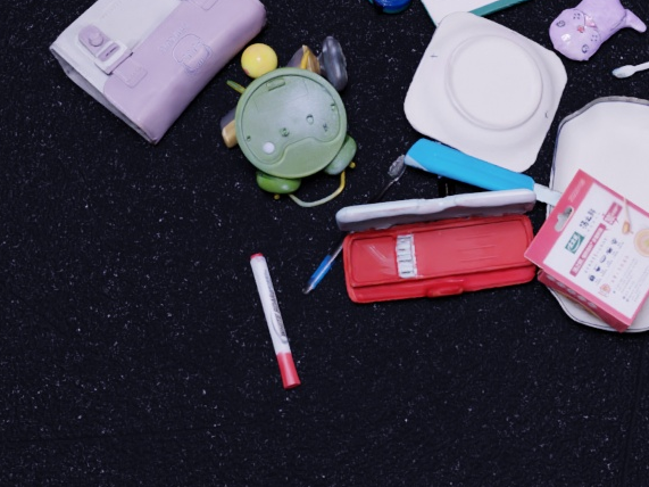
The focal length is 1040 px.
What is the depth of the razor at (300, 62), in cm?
115.6
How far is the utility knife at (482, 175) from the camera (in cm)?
111.6
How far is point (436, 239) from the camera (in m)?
1.01
